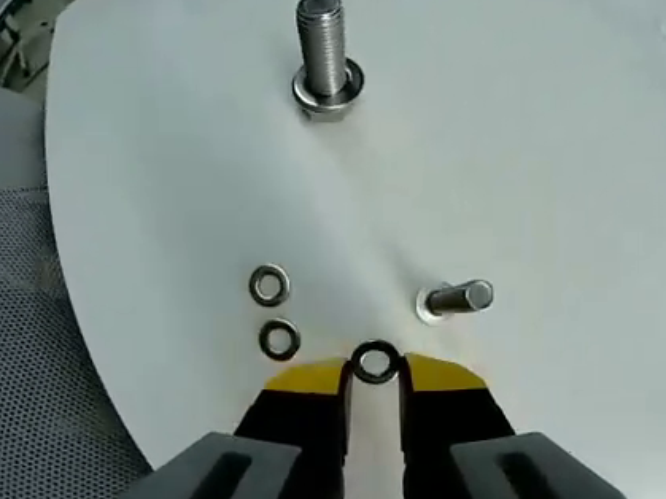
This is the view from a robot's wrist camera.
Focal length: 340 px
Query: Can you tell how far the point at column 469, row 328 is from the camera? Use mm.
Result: about 144 mm
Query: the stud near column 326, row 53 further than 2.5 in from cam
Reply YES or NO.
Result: YES
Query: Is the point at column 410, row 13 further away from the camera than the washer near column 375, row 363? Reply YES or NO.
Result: YES
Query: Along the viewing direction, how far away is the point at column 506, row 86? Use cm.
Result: about 16.6 cm
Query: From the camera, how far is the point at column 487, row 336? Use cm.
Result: about 14.2 cm
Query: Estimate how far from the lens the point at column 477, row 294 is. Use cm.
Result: about 8.8 cm
